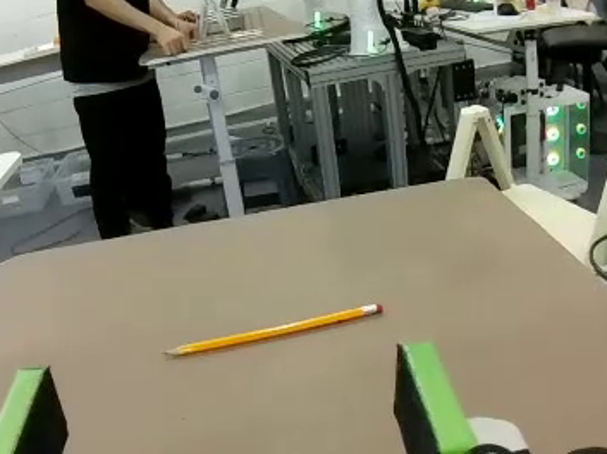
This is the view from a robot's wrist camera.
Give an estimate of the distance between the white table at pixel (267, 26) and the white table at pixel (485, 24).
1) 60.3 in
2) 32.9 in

2)

